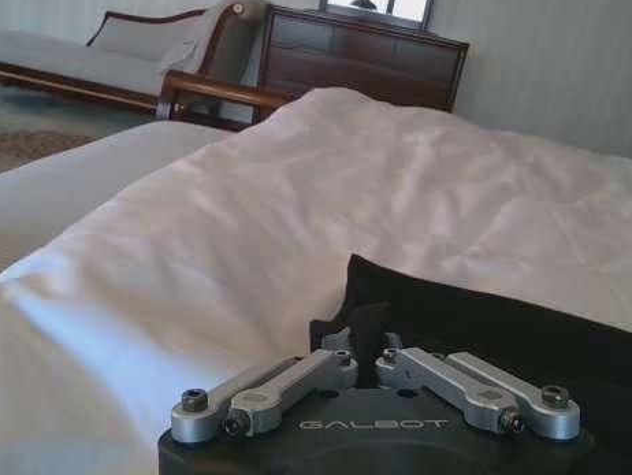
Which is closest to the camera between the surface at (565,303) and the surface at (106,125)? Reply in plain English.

The surface at (565,303), it seems.

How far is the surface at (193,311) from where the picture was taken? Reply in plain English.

I'd estimate 32 centimeters.

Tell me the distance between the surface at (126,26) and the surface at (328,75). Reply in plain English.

Roughly 146 centimeters.

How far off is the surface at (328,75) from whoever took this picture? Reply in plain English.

The surface at (328,75) sits about 311 centimeters away.

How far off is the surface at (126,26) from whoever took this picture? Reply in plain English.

352 centimeters, roughly.

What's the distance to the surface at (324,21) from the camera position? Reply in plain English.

Somewhere near 302 centimeters.

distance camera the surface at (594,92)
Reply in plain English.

Roughly 336 centimeters.

